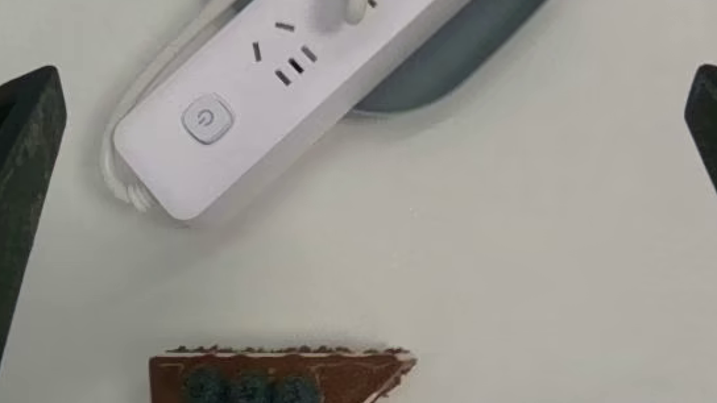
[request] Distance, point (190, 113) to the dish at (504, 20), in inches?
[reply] approx 5.3 inches
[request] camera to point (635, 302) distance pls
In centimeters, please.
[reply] Looks like 33.6 centimeters.
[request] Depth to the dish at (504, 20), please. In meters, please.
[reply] Around 0.350 meters.
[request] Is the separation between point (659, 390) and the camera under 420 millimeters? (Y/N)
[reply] Y
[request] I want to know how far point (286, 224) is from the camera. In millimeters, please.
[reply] Depth: 359 millimeters.
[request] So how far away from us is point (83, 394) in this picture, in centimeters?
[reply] The depth is 35.7 centimeters.
